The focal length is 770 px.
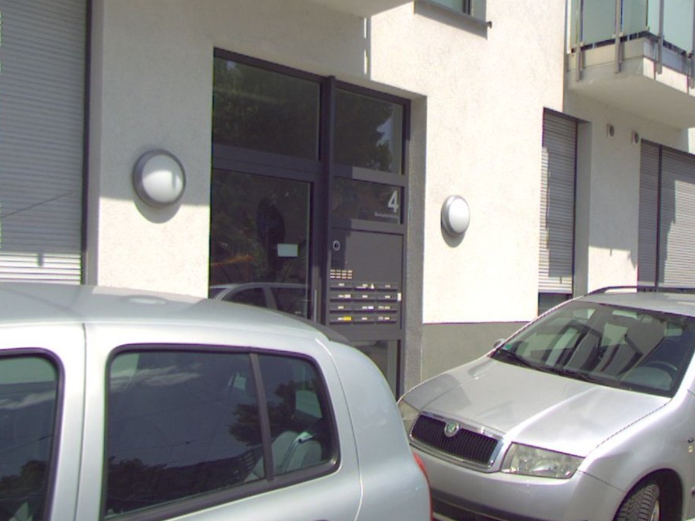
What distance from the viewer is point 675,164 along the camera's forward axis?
11.5 m

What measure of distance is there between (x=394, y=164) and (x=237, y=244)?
380cm

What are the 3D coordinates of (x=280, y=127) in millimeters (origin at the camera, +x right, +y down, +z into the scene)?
(-885, -1696, 10348)

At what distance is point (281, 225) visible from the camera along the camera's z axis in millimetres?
8890

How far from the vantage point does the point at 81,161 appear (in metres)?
5.40

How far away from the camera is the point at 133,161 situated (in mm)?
5446

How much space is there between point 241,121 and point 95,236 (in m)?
5.59

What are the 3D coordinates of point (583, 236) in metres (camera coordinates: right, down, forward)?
(2.95, -0.29, 9.64)

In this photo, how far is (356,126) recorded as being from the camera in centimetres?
925

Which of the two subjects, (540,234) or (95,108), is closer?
(95,108)

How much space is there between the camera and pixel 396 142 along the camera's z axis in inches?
308

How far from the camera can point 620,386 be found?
169 inches

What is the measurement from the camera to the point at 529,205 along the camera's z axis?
8.67 meters

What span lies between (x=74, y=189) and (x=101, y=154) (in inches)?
12.9

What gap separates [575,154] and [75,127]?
635cm

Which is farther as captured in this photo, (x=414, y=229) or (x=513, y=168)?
(x=513, y=168)

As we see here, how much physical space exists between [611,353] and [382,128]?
395 cm

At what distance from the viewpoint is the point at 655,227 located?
435 inches

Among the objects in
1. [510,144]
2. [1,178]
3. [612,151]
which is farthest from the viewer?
[612,151]

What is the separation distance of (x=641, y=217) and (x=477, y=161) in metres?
3.93

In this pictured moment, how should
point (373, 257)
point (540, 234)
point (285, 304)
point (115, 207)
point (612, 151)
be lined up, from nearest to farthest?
point (285, 304) → point (115, 207) → point (373, 257) → point (540, 234) → point (612, 151)

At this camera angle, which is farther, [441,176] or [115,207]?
[441,176]

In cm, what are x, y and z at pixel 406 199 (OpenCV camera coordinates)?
(58, -58, 762)
